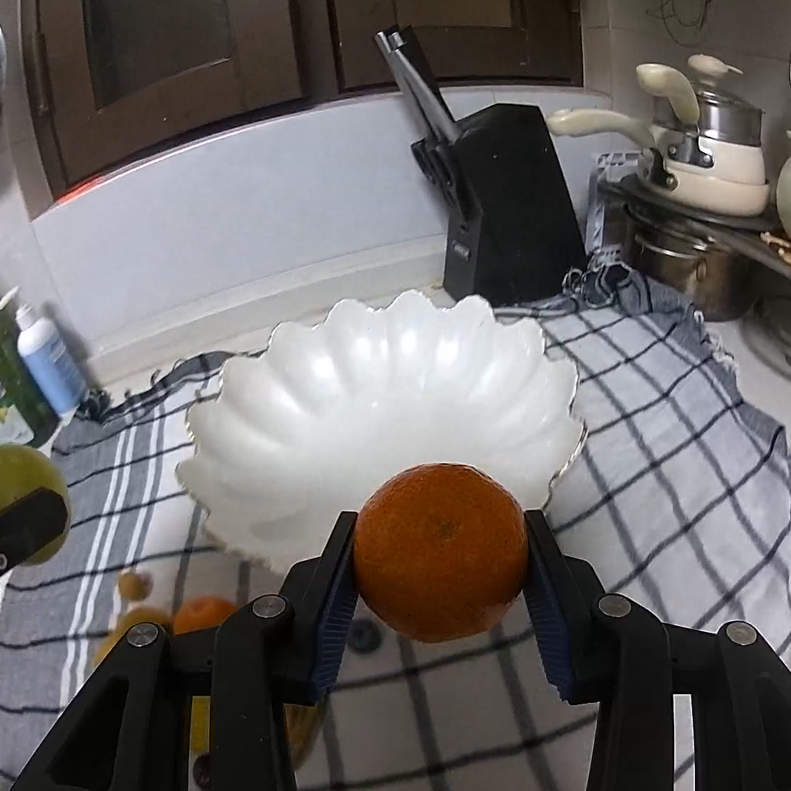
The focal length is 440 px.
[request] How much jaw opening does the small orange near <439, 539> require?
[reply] 4.0 cm.
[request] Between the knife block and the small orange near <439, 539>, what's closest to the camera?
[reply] The small orange.
